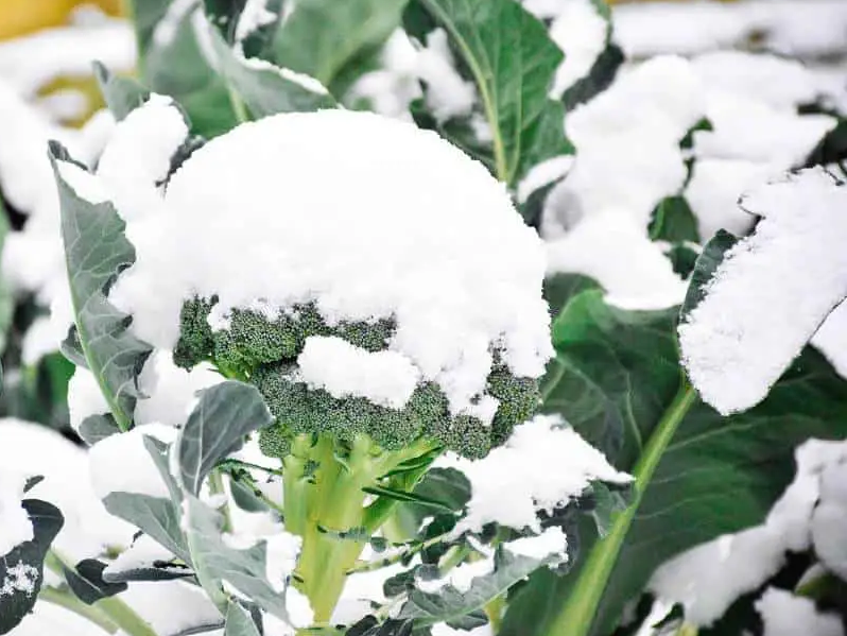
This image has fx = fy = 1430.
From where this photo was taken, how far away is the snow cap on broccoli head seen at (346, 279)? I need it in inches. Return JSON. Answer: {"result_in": 20.8}
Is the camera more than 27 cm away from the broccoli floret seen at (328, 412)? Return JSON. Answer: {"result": true}
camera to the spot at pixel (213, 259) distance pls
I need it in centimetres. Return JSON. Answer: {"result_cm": 54.8}
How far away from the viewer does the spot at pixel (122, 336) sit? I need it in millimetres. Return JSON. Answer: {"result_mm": 589}
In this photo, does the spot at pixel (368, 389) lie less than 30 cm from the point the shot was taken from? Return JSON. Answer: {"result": false}
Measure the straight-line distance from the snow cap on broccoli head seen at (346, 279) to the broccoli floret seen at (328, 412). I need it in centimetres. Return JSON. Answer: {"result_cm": 5.0}
